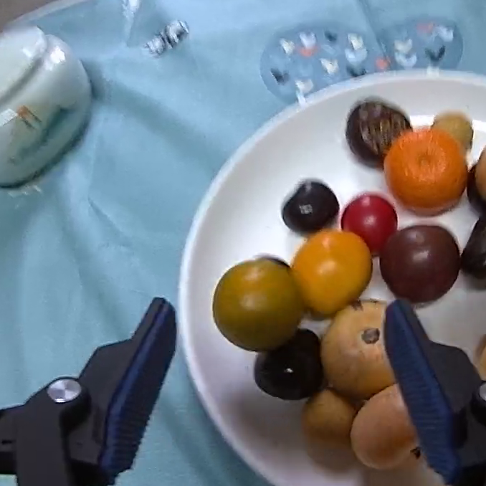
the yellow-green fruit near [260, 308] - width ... 3.4 cm.
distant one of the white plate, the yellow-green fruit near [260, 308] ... The white plate.
